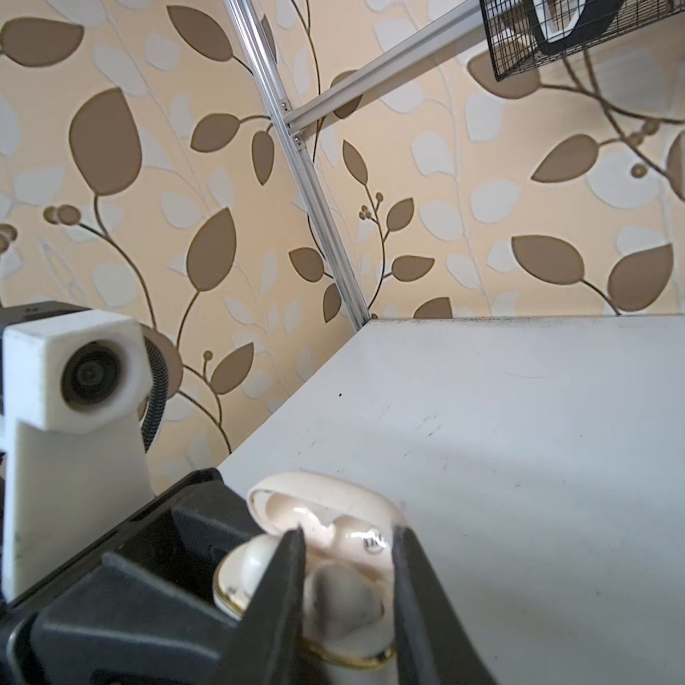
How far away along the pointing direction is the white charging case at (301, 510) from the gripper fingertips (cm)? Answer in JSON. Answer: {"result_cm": 1.6}
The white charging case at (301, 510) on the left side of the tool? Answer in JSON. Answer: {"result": true}
